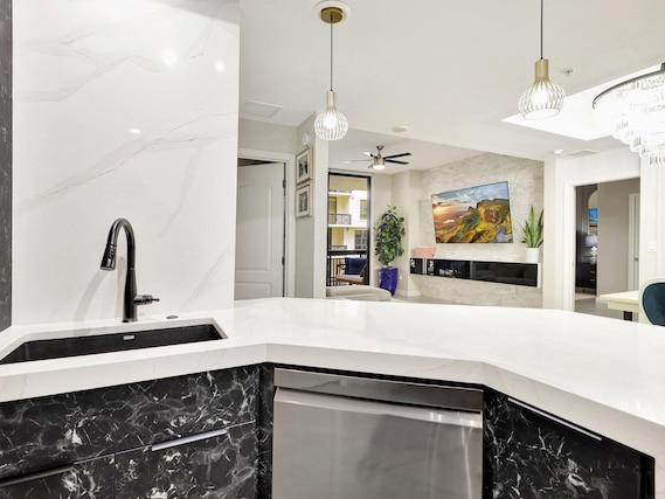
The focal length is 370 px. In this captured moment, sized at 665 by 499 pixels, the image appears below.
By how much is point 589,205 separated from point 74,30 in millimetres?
10606

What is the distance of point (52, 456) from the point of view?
87 cm

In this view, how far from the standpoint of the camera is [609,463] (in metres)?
0.70

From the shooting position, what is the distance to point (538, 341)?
1.11 m

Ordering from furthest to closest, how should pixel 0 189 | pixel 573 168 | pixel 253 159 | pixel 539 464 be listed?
1. pixel 573 168
2. pixel 253 159
3. pixel 0 189
4. pixel 539 464

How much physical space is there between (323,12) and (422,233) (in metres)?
6.33

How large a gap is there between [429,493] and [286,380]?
0.47 m

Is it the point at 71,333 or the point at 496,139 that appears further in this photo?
the point at 496,139

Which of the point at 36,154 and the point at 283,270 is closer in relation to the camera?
the point at 36,154

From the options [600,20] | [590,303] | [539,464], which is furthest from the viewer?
[590,303]

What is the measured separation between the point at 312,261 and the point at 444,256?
14.6 feet

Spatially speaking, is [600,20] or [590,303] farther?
[590,303]

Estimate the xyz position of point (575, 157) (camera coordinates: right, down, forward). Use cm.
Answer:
(360, -137, 537)

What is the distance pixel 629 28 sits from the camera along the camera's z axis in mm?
2394

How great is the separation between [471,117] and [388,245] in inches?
170

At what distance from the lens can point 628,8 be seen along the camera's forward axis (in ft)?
7.22

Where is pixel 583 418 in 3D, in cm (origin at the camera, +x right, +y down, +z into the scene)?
(49, 33, 70)

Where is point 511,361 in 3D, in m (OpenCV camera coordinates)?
(0.45, 0.28, 0.92)

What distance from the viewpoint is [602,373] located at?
0.84 meters

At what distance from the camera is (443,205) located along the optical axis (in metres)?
7.43

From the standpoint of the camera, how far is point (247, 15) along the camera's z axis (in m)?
2.33

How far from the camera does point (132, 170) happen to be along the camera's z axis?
5.07 feet

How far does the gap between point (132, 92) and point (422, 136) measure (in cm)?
382
